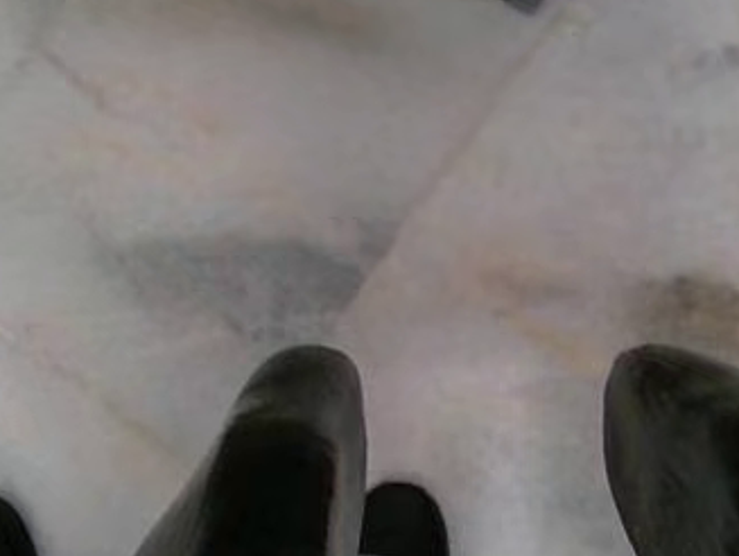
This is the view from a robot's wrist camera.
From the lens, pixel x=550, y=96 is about 67.0cm away.
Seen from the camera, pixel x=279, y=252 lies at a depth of 66.4cm.
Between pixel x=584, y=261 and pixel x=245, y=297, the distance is 24.4cm.
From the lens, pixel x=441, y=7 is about 68.9cm away.
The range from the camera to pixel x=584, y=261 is 64.7cm.
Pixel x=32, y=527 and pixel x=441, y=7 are 48.4cm apart.
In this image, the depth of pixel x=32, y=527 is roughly 64.2cm.
